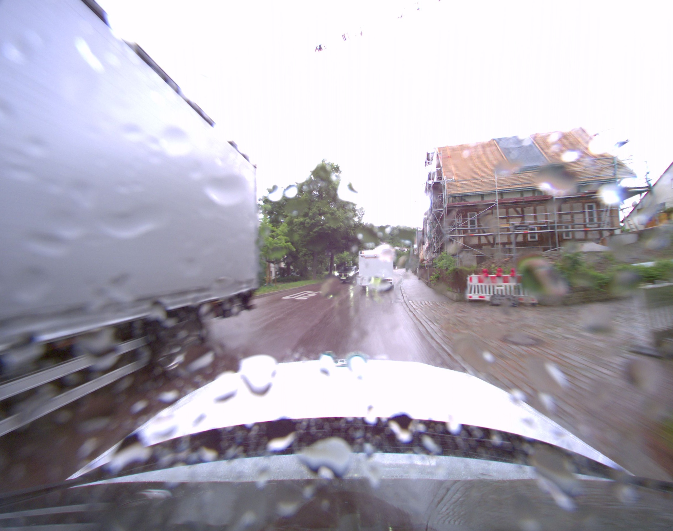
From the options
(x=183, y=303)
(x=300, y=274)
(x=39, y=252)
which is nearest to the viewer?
(x=39, y=252)

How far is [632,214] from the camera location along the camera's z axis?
32.2m

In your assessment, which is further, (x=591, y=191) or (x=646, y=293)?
(x=591, y=191)

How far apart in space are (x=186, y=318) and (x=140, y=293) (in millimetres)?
890

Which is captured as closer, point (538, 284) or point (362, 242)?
point (538, 284)

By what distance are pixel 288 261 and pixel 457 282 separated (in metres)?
28.8

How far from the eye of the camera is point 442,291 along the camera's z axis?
40.6 feet

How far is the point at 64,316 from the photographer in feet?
6.99

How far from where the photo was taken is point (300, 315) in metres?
8.16

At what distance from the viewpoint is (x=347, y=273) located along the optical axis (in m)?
24.0

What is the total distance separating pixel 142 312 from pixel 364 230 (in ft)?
101

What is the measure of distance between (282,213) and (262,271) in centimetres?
2358

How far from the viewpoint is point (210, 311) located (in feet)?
13.5

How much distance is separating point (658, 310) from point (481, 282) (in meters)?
5.17

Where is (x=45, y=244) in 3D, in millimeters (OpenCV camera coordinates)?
(-2308, -148, 1965)

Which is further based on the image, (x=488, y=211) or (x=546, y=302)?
(x=488, y=211)

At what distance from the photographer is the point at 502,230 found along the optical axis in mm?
17069

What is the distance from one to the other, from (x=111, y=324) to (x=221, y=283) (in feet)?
7.01

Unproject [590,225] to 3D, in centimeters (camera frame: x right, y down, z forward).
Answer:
(1571, -240, 1585)

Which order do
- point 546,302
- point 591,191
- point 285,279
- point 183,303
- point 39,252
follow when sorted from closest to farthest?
point 39,252 < point 183,303 < point 546,302 < point 591,191 < point 285,279

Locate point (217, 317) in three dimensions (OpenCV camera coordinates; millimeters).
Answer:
(-2189, 929, 4444)

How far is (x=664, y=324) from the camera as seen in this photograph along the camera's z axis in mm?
4062

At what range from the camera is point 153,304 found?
2.89 m
